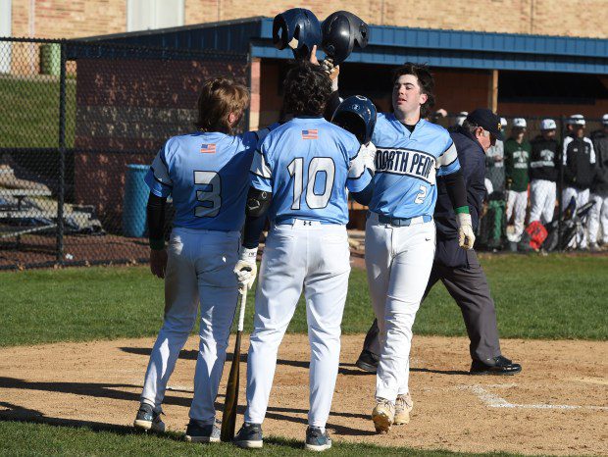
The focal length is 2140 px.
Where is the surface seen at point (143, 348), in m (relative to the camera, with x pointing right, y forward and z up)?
(-1.37, 18.23, -1.02)

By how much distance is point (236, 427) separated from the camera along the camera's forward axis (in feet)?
42.0

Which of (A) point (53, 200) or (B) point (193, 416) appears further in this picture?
(A) point (53, 200)

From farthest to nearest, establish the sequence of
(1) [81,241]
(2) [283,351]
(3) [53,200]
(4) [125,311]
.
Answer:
(3) [53,200], (1) [81,241], (4) [125,311], (2) [283,351]

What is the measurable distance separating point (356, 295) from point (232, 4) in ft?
122

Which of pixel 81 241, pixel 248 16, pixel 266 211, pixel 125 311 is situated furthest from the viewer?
pixel 248 16

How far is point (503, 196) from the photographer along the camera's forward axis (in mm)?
33031

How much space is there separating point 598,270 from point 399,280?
60.0ft

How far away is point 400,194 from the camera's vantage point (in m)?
13.0

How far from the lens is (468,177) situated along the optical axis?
1581 centimetres

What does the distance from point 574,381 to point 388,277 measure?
3253mm

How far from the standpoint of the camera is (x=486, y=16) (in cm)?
6412

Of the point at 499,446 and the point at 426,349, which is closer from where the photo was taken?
the point at 499,446

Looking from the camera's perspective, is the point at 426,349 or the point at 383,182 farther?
the point at 426,349

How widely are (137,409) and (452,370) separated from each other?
12.5 ft

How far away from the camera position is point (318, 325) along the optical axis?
11617mm

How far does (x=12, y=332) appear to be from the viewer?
1919 centimetres

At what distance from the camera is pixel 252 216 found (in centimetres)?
1140

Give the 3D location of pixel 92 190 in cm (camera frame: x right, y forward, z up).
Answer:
(-373, 3772, 67)

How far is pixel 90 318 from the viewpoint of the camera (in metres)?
21.0

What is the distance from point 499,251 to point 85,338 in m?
15.0

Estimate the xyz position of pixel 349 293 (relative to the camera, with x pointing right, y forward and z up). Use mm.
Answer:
(530, 24859, -758)

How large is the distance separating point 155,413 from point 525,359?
610 centimetres
